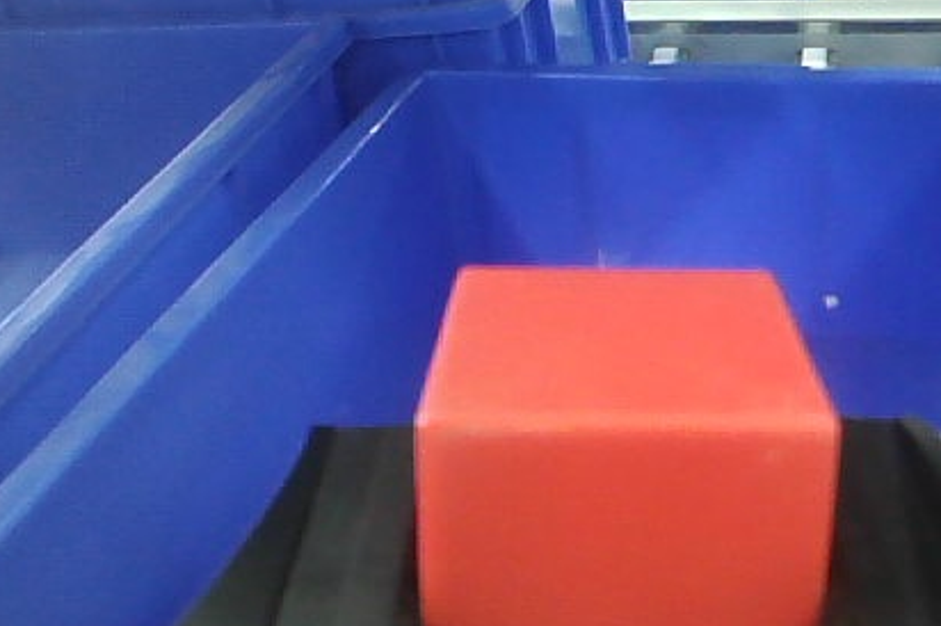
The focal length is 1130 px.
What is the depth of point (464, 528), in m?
0.09
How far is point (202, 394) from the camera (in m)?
0.44
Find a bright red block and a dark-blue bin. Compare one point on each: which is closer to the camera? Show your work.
Bright red block: at (629, 426), depth: about 9.1 cm
Dark-blue bin: at (910, 202), depth: about 63.1 cm
Comparison: 9.1 < 63.1
Answer: bright red block
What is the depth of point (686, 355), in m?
0.10
